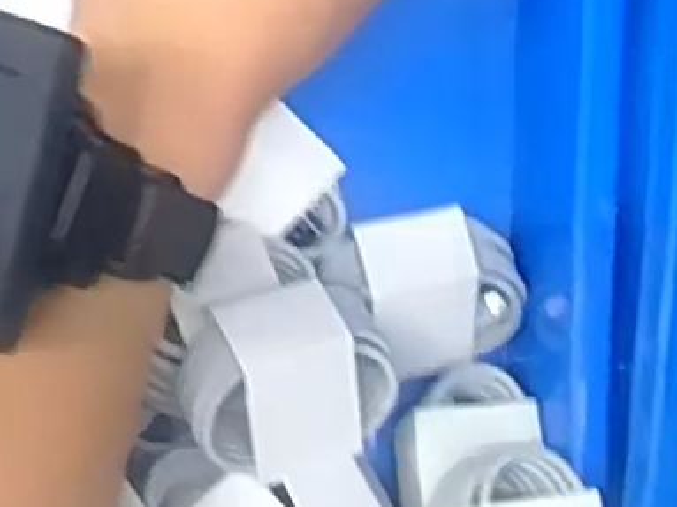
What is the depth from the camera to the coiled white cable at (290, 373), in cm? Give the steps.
Edge pixels: (181, 385), (398, 385)
Physical span across the line of sight ≈ 6.3 cm
Apparent span = 398 − 181 = 217 px
Focal length ≈ 1090 px
Depth = focal length × physical span ÷ apparent span = 1090 × 6.3 ÷ 217 = 31.6 cm
